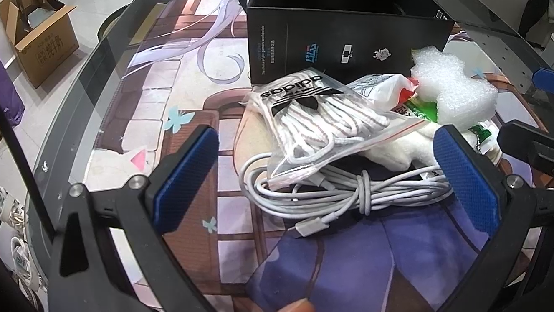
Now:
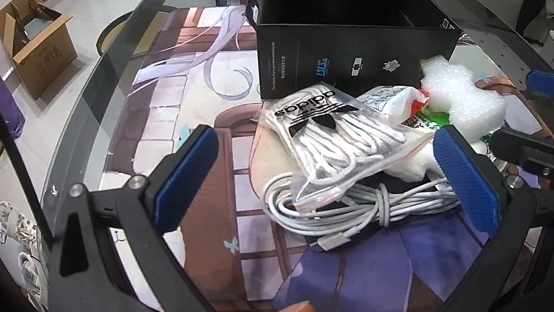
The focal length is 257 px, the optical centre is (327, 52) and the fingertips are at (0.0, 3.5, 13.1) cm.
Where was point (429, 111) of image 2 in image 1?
[419, 101]
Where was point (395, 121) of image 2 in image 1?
[381, 107]
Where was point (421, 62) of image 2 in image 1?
[412, 52]
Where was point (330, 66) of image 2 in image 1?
[319, 52]
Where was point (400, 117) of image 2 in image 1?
[387, 104]
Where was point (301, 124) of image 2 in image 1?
[284, 104]
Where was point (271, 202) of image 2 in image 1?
[250, 182]
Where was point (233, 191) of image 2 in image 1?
[216, 172]
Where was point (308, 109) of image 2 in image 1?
[293, 91]
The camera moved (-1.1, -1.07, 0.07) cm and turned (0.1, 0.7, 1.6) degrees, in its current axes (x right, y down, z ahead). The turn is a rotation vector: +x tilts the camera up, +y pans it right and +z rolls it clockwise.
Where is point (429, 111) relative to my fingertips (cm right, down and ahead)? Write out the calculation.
Same point in image 1: (419, 101)
Lens distortion: too large to triangulate
Estimated depth ≈ 18.0 cm
Right of the camera ≈ 7.7 cm
Down from the camera ≈ 4.5 cm
Offset = (right, down, depth) - fingertips = (7.7, 4.5, 18.0) - (0.0, 3.5, 13.1) = (7.7, 1.0, 4.9) cm
Between the fingers? no
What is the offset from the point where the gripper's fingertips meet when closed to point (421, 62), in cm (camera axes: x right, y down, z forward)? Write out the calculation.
Same point in image 1: (412, 52)
Lens distortion: too large to triangulate
Estimated depth ≈ 22.4 cm
Right of the camera ≈ 8.6 cm
Down from the camera ≈ 1.0 cm
Offset = (right, down, depth) - fingertips = (8.6, 1.0, 22.4) - (0.0, 3.5, 13.1) = (8.6, -2.5, 9.3) cm
Between the fingers? no
